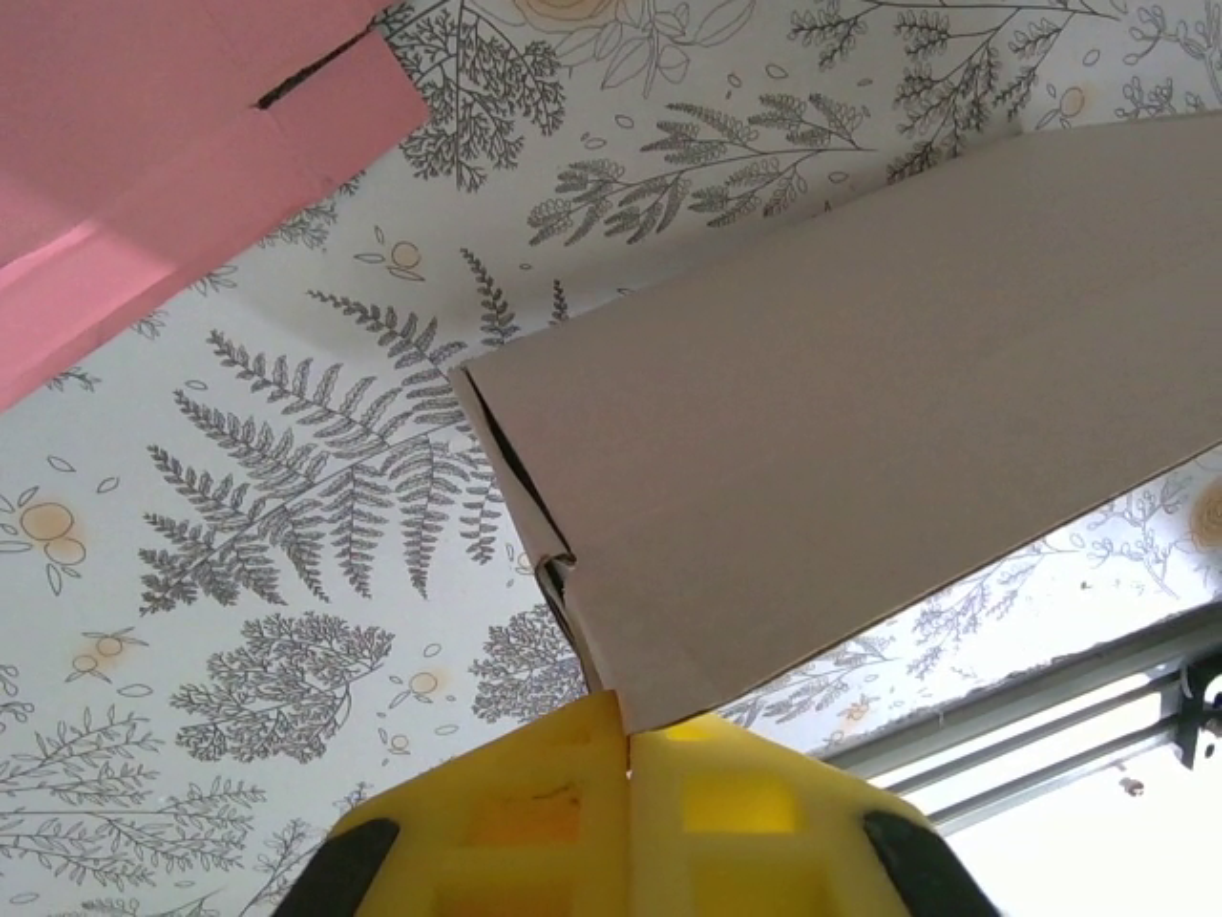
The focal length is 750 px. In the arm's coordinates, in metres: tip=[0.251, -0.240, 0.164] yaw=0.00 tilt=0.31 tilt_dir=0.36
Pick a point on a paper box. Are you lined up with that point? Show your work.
Paper box: pixel (172, 128)
Going straight down, the gripper lands at: (486, 416)
Offset right in the image ≈ -0.068 m
Offset up in the image ≈ 0.081 m
Image right, in the arm's axes = (cos(yaw), sin(yaw)) = (cos(0.00), sin(0.00)) = (1.000, 0.000)
Image up, in the arm's axes = (-sin(yaw), cos(yaw)) = (0.000, 1.000)
Move = offset right × image right + offset up × image up = -0.068 × (1.000, 0.000) + 0.081 × (0.000, 1.000) = (-0.068, 0.081) m
New position = tip + move = (0.251, -0.240) + (-0.068, 0.081) = (0.183, -0.159) m
Length of the move = √((-0.068)² + 0.081²) = 0.106 m
Lined up (within 0.02 m)? 0.106 ≥ 0.02, so no
